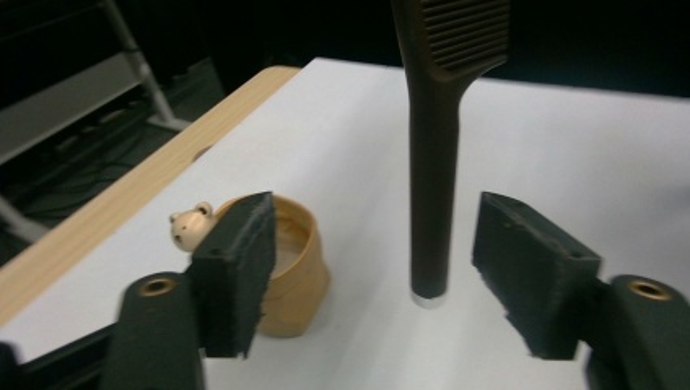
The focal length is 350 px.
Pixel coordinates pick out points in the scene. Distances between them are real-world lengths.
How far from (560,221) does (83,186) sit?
179.2 cm

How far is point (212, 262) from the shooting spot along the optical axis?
67 mm

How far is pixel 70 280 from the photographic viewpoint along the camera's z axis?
1.003 feet

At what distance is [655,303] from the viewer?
60mm

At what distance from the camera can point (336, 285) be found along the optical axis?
10.98 inches

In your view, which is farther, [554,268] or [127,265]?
[127,265]

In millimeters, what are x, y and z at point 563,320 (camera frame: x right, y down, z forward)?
(44, 25, 70)

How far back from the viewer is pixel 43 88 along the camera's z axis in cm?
133.7

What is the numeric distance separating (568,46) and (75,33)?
1.687m

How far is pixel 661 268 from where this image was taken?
0.865ft

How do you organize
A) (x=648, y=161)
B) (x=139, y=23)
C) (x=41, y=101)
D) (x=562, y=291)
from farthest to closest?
(x=139, y=23) → (x=41, y=101) → (x=648, y=161) → (x=562, y=291)

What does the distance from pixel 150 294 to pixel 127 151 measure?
6.235ft

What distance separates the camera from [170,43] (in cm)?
175.6

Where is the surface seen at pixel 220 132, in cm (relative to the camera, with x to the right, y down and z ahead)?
(-17.2, -8.6, 48.6)

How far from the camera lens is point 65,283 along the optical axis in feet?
0.996

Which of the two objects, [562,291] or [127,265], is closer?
[562,291]

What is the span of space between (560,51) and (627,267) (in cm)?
46.9

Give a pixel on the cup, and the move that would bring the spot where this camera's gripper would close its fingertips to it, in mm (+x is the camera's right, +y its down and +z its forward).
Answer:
[296, 272], offset (-38, 38, 95)
